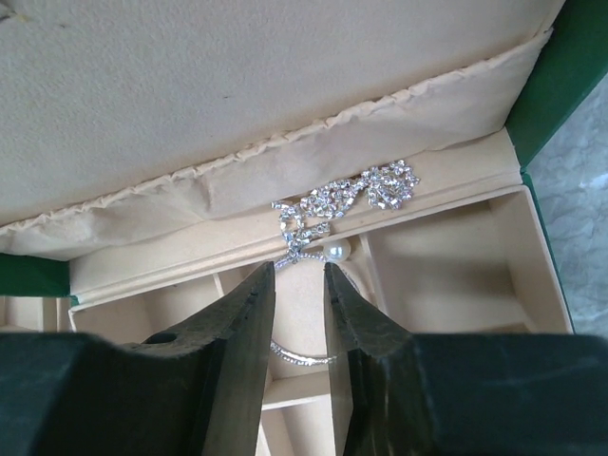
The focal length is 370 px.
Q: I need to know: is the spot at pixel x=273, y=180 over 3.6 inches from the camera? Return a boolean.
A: True
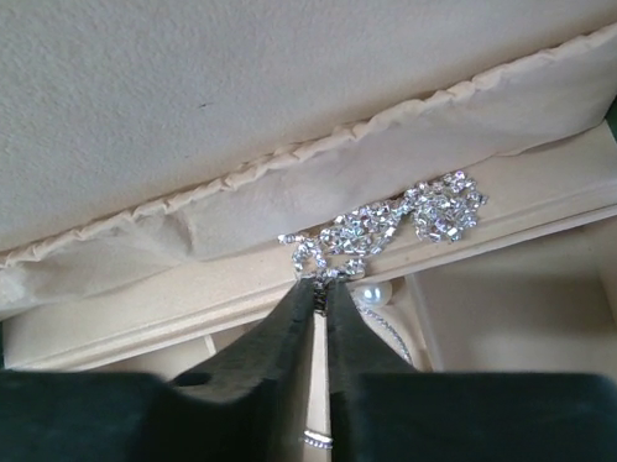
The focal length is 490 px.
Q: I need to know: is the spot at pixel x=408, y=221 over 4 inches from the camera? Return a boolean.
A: True
